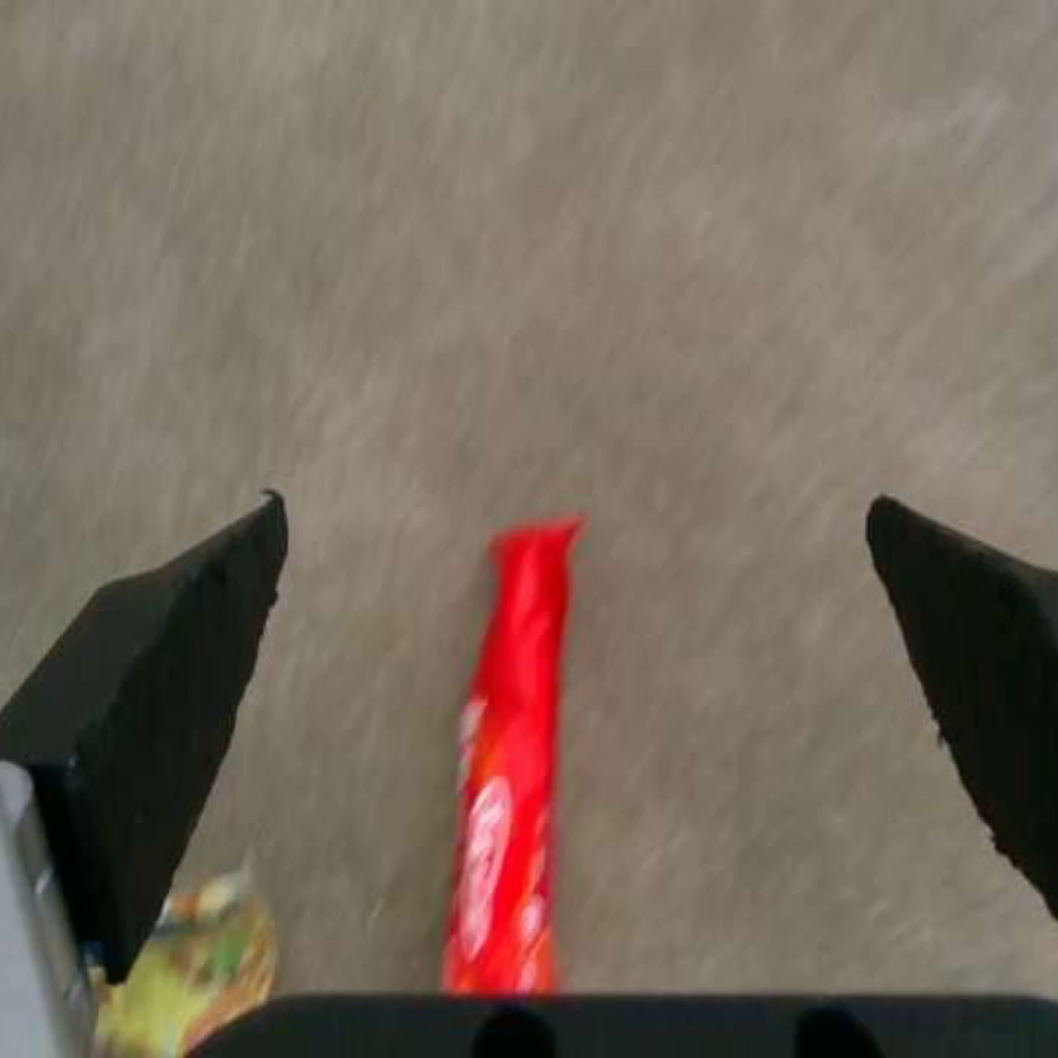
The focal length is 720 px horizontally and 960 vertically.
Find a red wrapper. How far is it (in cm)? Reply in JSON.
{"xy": [507, 781], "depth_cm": 26.8}
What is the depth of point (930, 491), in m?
0.367
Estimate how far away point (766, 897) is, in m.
0.310
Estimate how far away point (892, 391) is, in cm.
38.6
